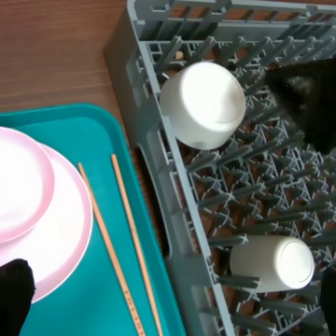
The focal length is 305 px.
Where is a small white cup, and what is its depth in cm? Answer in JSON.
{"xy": [273, 263], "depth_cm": 33.5}
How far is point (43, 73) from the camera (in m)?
0.401
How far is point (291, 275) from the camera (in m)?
0.333
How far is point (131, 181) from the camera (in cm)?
39.8
